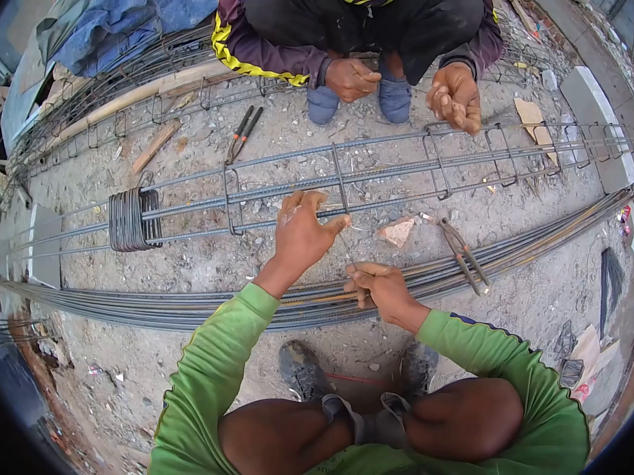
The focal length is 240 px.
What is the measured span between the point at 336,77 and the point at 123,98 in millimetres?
938

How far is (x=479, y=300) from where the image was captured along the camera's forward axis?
21.71 inches

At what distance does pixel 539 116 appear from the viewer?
22.24 inches

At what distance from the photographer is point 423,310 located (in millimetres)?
355

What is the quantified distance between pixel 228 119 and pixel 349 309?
69.2cm

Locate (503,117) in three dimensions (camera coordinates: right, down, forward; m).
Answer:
(0.660, -0.393, 0.587)

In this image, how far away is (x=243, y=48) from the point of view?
33.3 cm

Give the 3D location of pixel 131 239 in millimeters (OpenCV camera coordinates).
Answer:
(-435, 25, 452)

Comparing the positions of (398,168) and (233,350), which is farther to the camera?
(398,168)

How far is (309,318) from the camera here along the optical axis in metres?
0.59

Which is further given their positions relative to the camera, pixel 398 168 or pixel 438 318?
pixel 398 168

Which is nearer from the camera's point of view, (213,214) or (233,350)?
(233,350)

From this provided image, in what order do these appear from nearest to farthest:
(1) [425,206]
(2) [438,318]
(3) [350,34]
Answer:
(2) [438,318] < (3) [350,34] < (1) [425,206]

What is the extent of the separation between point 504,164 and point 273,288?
30.87 inches

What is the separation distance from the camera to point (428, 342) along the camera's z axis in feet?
1.13

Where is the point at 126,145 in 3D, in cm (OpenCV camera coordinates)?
(-79.9, -33.6, 72.1)

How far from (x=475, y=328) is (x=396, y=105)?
0.63 meters

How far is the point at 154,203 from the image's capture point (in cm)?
52.7

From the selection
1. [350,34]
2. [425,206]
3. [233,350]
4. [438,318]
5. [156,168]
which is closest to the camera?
[233,350]

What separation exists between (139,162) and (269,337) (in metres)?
0.75

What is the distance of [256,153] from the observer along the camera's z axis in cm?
67.4

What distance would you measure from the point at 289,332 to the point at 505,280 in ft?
2.04

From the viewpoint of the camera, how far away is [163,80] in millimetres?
648
